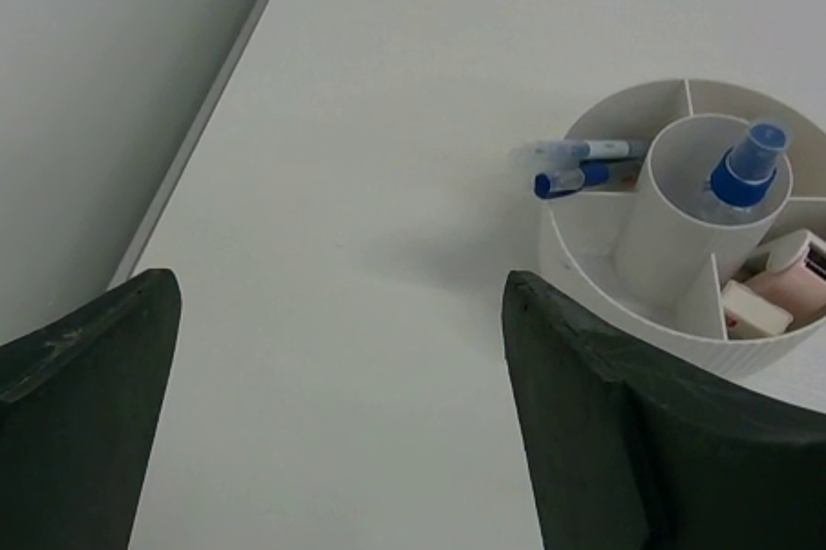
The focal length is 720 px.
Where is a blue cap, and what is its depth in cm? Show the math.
Pixel: (744, 176)
Opposite edges: (726, 202), (780, 126)
Span in pixels = sqrt((780 - 726)^2 + (202 - 126)^2) = 93 px
Real span: about 4.0 cm
Distance = focal length * real span / span in pixels = 720 * 4.0 / 93 = 31.0 cm
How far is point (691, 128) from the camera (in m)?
0.334
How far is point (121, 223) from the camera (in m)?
0.587
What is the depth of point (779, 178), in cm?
31.7
